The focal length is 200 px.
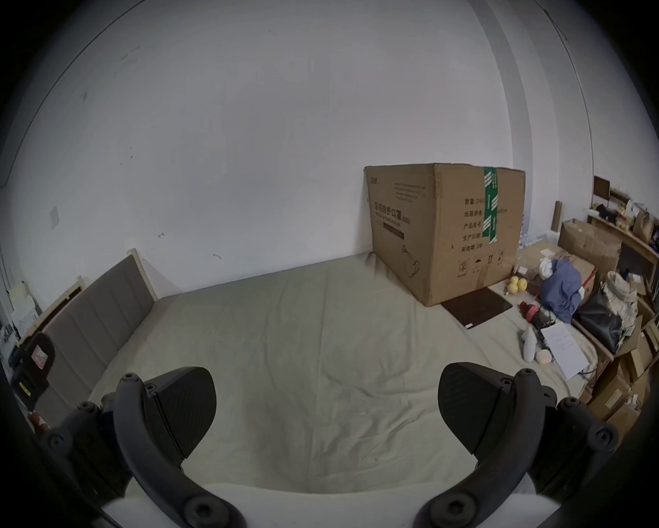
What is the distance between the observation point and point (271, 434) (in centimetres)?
35.3

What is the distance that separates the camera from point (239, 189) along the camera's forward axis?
958 millimetres

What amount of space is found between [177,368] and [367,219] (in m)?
1.176

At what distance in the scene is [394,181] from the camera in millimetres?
747

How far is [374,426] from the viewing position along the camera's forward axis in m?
0.350

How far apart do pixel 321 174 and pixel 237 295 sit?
2.502 ft

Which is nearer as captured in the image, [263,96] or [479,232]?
[479,232]

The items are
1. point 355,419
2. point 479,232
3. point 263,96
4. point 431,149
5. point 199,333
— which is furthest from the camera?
point 431,149

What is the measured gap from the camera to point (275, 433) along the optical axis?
355 mm

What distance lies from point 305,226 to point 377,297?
567mm

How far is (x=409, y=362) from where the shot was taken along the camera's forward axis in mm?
492

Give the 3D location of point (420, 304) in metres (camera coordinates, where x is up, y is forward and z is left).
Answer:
(-0.153, 0.706, -0.343)

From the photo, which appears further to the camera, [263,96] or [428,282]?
[263,96]

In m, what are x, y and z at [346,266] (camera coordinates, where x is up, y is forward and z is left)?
(-0.015, 1.075, -0.091)

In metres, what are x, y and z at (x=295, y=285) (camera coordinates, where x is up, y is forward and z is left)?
(-0.102, 0.976, 0.163)

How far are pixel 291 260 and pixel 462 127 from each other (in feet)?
4.768

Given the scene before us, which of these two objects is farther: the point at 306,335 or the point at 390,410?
the point at 306,335

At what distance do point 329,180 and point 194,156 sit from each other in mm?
753

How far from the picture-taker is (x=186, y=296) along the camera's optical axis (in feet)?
3.381

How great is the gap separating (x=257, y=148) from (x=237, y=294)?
0.754m

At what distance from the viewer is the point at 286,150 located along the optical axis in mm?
925

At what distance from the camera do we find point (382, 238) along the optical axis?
1.032 meters

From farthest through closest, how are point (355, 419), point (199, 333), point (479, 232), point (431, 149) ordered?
1. point (431, 149)
2. point (199, 333)
3. point (479, 232)
4. point (355, 419)
